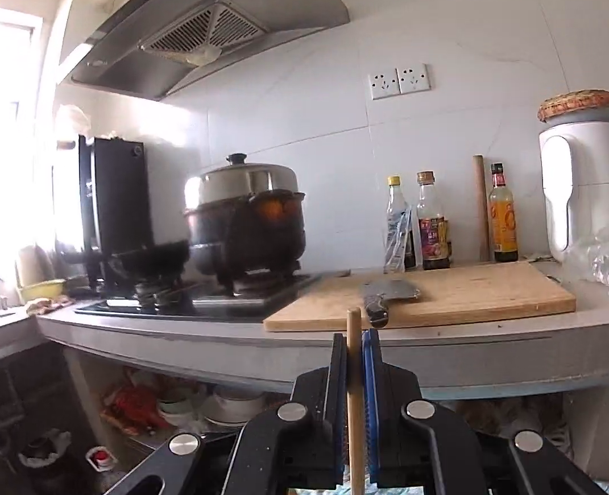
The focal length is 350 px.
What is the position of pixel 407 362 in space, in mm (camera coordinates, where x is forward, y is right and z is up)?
(401, 125, -142)

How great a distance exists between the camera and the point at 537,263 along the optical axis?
65.8 cm

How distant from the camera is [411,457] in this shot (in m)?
0.065

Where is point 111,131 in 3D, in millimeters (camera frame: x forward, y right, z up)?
(1520, -1003, 588)

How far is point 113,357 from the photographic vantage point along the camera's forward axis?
705mm

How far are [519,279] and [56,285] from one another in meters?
1.502

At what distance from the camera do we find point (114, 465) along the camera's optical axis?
0.839 m

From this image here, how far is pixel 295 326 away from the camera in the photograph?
0.493m

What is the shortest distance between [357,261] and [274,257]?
366 millimetres

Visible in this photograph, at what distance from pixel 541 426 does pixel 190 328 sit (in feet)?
2.329

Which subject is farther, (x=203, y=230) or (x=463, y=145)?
(x=463, y=145)

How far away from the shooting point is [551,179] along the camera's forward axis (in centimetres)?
55.7

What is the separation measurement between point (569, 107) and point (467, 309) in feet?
1.624

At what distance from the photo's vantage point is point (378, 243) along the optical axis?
38.88 inches

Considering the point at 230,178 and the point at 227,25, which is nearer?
the point at 230,178

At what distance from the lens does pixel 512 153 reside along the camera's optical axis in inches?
31.05

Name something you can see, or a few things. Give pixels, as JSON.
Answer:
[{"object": "chopstick", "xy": [355, 452]}]

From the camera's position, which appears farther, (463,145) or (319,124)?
(319,124)
